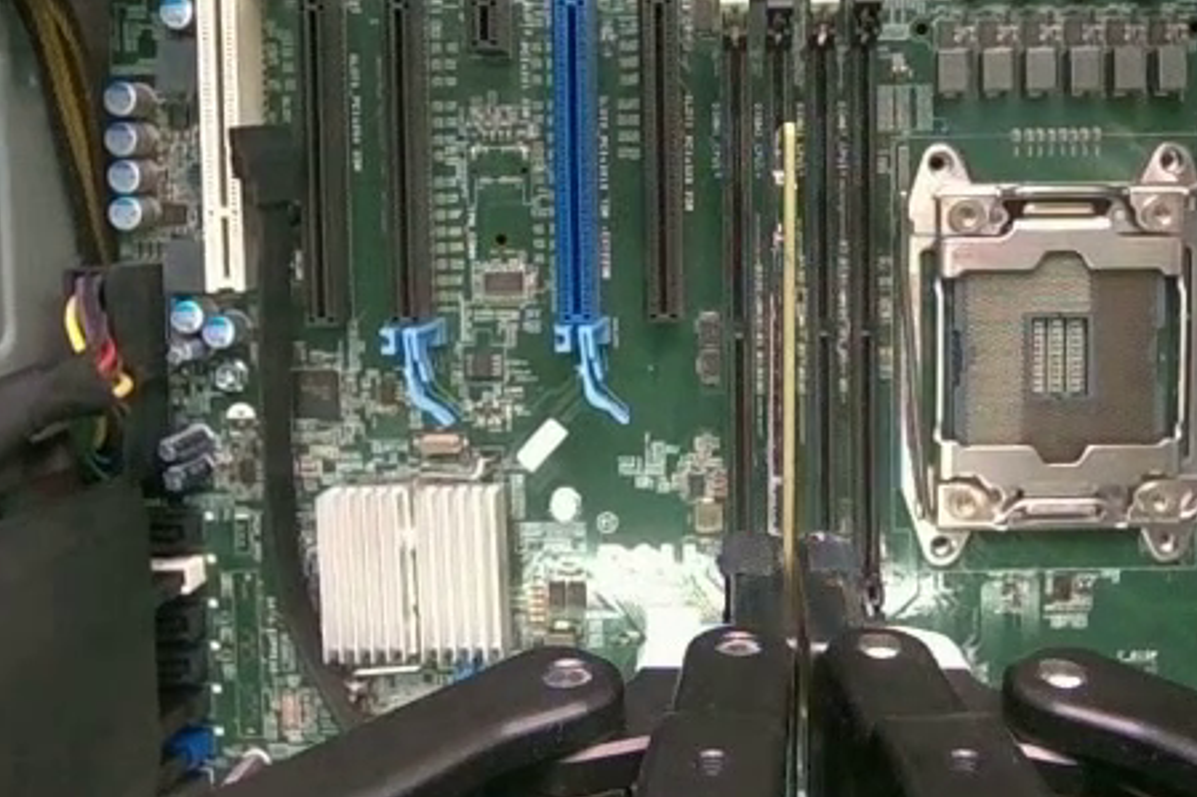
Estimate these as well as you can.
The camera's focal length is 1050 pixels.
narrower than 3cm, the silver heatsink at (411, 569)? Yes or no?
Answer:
no
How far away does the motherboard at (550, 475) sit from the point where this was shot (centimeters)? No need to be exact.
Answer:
approx. 26cm
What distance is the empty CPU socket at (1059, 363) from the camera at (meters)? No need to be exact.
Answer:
approx. 0.26m
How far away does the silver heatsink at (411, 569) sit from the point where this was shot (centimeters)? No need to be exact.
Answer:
approx. 26cm
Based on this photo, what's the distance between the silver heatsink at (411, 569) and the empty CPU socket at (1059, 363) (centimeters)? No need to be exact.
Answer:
approx. 17cm
